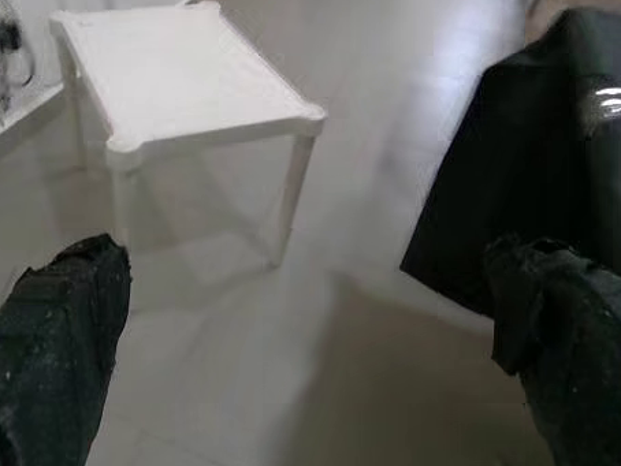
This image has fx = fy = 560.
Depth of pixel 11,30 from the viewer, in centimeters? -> 120.8
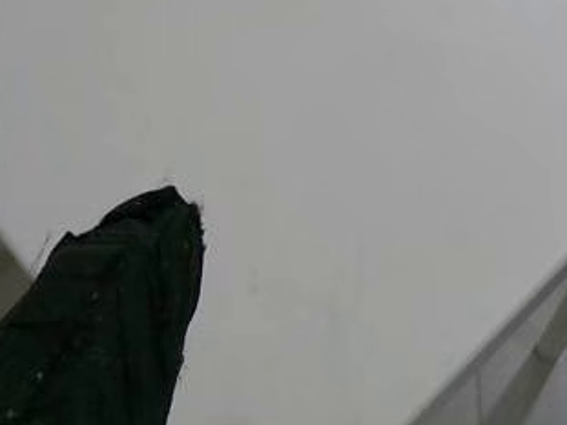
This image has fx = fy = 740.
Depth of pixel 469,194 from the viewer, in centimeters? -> 34.1
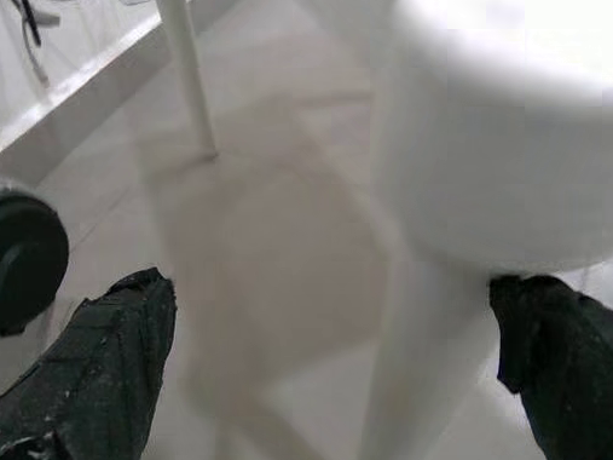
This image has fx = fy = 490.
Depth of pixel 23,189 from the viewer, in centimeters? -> 29.9
